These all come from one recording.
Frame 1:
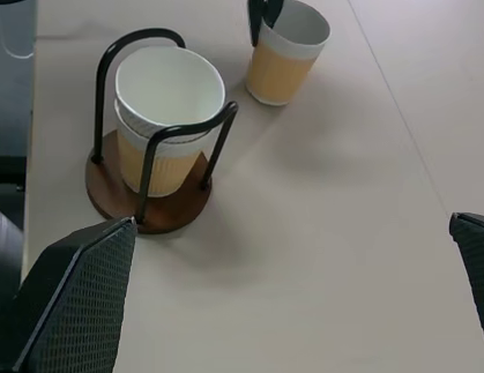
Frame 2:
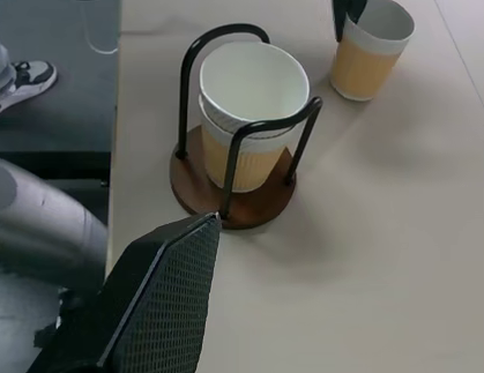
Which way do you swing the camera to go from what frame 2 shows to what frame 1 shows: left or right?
right
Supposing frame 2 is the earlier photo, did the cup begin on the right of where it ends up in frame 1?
yes
